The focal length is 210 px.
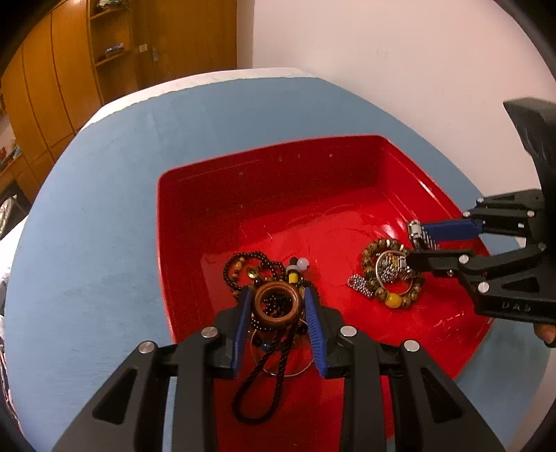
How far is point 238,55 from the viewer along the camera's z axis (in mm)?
1644

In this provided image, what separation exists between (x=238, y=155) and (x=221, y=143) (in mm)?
153

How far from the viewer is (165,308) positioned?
94mm

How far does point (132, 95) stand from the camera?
1.944ft

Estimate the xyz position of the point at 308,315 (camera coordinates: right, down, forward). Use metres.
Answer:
(0.015, 0.039, 0.099)

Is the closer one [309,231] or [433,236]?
[433,236]

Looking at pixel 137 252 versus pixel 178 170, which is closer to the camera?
pixel 178 170

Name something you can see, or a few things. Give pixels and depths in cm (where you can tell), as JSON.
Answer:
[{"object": "red tray", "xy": [181, 243], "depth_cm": 16.4}, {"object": "dark beaded strand", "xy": [243, 267]}, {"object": "bead bracelet", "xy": [389, 296]}, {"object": "wooden ring", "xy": [277, 306]}]

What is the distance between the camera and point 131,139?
0.324 metres

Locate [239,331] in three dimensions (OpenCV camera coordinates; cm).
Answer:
(-1.6, 4.0, 8.1)

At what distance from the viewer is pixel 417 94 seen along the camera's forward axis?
41.7 centimetres

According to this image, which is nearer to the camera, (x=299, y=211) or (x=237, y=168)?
(x=237, y=168)

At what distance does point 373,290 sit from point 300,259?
0.069 m

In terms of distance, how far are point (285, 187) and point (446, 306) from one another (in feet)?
0.706

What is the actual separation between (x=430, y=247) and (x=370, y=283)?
60mm

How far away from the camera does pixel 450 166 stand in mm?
349

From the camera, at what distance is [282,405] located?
11.7 cm

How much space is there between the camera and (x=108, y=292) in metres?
0.153
